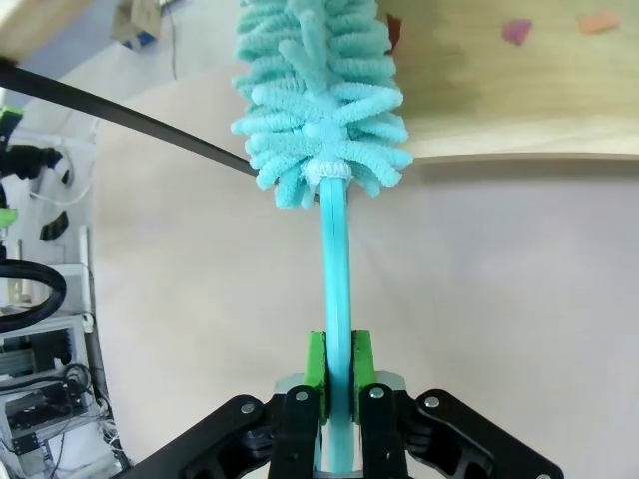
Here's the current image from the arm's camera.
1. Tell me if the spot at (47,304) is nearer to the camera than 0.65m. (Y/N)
Y
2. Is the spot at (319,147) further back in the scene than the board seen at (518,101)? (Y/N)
N
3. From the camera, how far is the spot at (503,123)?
0.175m
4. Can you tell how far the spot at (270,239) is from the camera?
0.397m
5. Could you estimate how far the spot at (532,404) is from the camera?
0.306m
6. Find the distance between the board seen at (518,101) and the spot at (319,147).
0.134m
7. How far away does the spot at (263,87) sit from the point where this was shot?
0.123m
